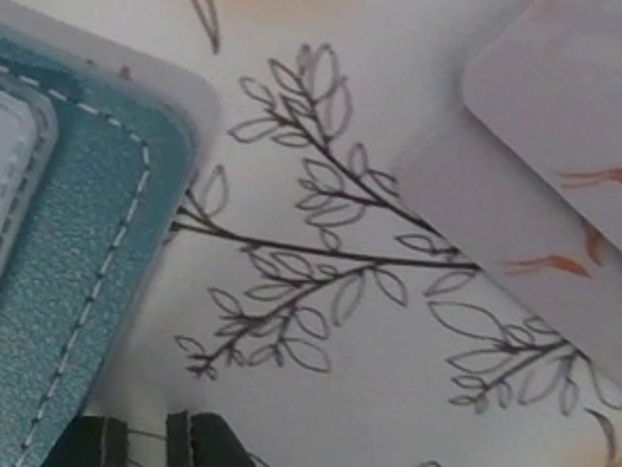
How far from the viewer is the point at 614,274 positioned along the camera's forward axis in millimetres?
89

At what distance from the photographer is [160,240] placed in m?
0.089

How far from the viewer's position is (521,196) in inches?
3.39

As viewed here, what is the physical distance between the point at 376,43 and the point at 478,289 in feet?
0.083

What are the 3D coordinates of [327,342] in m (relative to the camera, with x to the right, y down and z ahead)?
(0.001, 0.011, 0.093)

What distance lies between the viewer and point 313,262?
0.293 ft

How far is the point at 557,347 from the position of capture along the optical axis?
0.092m

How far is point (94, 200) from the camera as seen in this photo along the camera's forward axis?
0.086m

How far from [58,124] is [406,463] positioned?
0.049m

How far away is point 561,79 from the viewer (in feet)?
0.266

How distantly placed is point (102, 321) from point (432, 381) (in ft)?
0.107

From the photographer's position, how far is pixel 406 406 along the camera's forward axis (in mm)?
95

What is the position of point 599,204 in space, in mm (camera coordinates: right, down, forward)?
(24, -3, 85)

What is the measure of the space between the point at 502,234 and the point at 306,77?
23 mm

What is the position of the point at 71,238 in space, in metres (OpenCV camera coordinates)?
(-0.023, 0.001, 0.087)

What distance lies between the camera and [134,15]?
0.080m

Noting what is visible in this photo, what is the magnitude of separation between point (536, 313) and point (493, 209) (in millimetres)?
11

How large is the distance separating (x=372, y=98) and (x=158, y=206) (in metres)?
0.023
